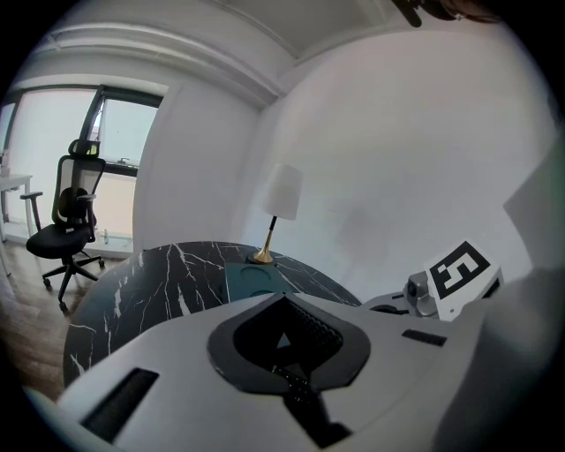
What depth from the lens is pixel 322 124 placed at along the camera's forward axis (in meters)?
0.679

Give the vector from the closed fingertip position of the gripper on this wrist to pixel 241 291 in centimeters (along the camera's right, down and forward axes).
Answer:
(-9.2, 7.9, 13.9)

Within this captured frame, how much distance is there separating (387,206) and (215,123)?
5.400 feet

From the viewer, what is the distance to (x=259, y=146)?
3.891ft

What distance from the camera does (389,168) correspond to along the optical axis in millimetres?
428

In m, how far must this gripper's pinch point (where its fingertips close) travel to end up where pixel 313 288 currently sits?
0.401

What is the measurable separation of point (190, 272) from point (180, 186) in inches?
48.02

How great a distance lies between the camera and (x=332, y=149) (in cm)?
62.7

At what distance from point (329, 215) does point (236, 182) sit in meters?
1.219

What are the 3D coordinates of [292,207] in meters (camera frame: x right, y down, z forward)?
(0.033, -0.068, 0.455)

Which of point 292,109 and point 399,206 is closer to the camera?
point 399,206

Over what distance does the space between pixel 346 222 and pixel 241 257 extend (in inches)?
18.69

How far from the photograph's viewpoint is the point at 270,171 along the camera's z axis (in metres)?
1.010

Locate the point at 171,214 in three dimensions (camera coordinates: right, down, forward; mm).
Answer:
(-1150, -122, 1141)

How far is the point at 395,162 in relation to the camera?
41.1 centimetres

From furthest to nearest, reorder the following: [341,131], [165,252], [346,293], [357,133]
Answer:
1. [341,131]
2. [357,133]
3. [346,293]
4. [165,252]

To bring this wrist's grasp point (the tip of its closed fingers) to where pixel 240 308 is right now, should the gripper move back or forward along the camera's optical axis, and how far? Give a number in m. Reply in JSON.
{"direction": "back", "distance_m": 0.032}

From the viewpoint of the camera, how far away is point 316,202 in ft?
2.229

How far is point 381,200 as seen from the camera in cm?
45.2

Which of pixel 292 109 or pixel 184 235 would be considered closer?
pixel 292 109

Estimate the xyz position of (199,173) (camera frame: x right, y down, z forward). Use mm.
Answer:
(-865, -551, 1188)

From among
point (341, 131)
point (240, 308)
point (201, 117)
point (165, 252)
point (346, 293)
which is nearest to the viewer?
point (240, 308)

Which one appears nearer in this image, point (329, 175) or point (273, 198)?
point (273, 198)

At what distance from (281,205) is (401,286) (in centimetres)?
52.6

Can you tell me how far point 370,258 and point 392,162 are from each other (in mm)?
399

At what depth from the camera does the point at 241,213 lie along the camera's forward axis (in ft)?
4.265

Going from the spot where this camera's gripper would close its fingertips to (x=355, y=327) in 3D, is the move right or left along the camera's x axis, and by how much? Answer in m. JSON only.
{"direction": "right", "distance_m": 0.027}
